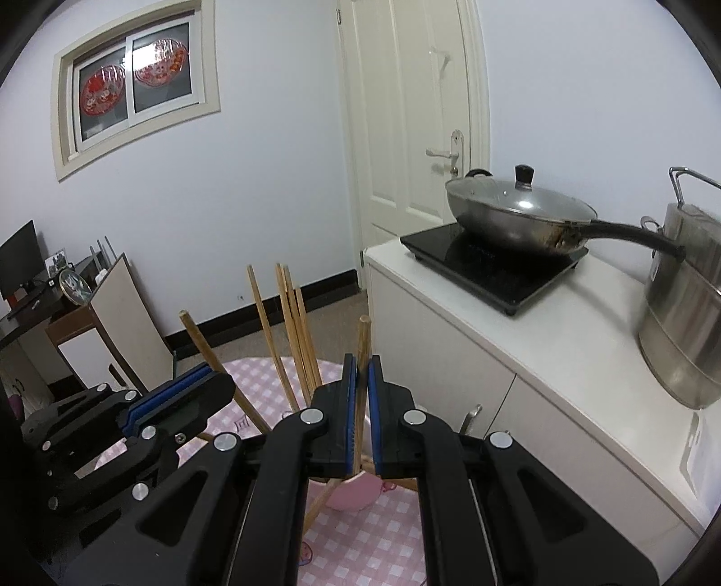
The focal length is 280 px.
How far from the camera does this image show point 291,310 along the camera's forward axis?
232 mm

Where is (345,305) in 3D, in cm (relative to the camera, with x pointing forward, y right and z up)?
(178.8, -8.8, -7.0)

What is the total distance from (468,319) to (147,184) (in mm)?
1552

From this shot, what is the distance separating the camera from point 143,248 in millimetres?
1181

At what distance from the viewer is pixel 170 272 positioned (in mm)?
1323

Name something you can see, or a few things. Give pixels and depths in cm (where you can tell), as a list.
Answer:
- steel pot (685,315)
- white counter (518,343): 33.2 cm
- lidded wok (514,211): 35.5 cm
- pink cup (356,496): 20.5 cm
- black hob (487,265): 43.2 cm

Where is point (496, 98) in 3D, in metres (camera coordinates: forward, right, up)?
(0.594, 0.404, 0.575)

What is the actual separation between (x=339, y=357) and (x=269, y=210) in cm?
89.3

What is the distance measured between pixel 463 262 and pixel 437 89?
746mm

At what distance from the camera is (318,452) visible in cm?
6.8

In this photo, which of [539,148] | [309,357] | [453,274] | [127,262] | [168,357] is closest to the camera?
[309,357]

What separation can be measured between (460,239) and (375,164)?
3.127 feet

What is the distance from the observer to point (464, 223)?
1.587 feet

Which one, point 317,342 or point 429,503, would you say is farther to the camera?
point 317,342

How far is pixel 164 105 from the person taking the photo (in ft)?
3.131

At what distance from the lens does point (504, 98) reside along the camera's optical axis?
0.575 metres

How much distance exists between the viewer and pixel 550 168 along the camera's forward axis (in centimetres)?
55.6

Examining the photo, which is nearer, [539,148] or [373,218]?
[539,148]
